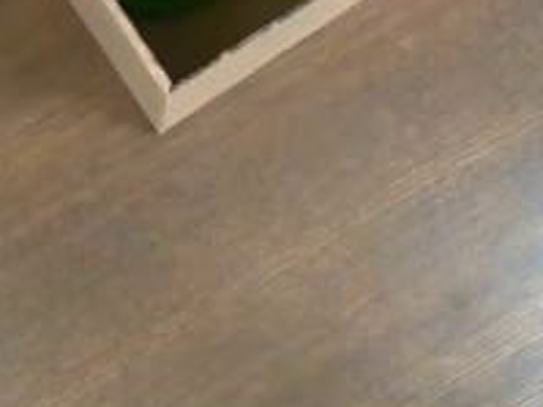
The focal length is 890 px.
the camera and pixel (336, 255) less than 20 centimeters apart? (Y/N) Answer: N.
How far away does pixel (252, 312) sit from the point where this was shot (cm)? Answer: 37.9
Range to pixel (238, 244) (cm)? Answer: 37.9
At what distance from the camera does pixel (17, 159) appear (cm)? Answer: 36.7
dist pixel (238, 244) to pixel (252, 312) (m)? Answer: 0.029
